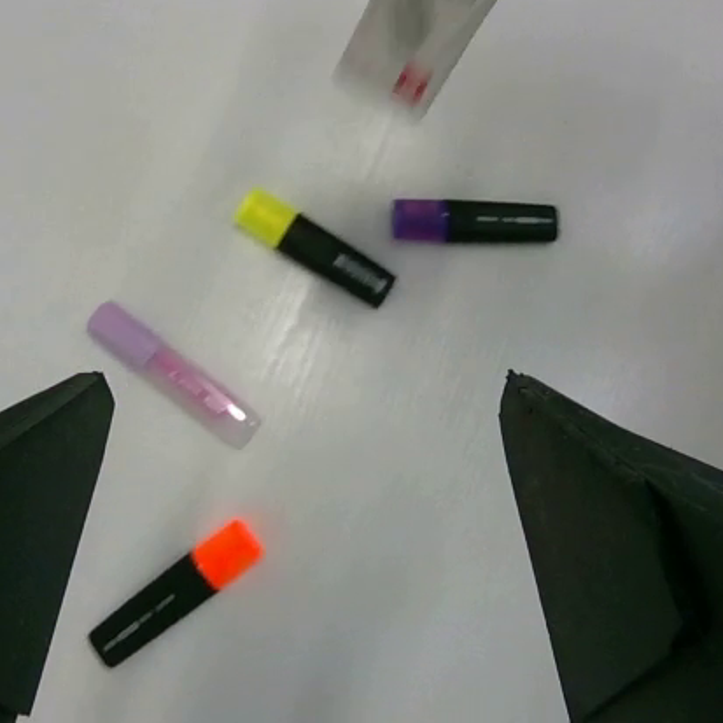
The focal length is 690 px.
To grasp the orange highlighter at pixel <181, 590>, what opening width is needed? 2.7 cm.
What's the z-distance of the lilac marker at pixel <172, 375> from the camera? 40.4 cm.
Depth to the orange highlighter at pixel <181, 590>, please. 37.9 cm.
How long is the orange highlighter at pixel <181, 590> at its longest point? 10.7 cm.
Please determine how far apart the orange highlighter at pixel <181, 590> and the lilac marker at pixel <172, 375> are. 12.0 cm.
